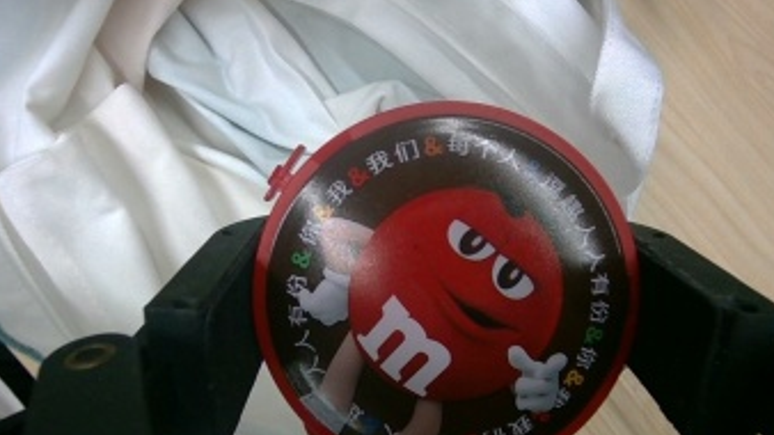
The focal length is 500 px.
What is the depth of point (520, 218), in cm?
7.6
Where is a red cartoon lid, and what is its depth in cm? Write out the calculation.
Location: (445, 287)
Edge pixels: (255, 291), (635, 291)
Apparent size = 635 - 255 = 380 px
Actual size ≈ 6.0 cm
Depth = focal length × actual size / apparent size = 500 × 6.0 / 380 = 7.9 cm
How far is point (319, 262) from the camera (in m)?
0.077
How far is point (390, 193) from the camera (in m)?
0.076
